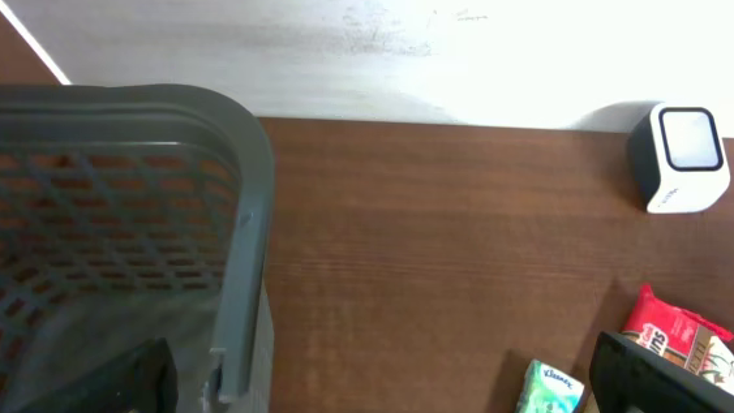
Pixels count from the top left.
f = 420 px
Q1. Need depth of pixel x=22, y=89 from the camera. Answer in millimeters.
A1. It's 255mm away.

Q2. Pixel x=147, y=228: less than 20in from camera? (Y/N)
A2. Y

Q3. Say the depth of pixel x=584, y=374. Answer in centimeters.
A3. That's 43.5cm.

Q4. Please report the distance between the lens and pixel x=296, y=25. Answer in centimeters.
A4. Somewhere near 50.2cm.

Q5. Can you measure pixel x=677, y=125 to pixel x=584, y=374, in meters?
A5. They're about 0.329m apart.

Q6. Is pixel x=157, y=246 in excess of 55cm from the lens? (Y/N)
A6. N

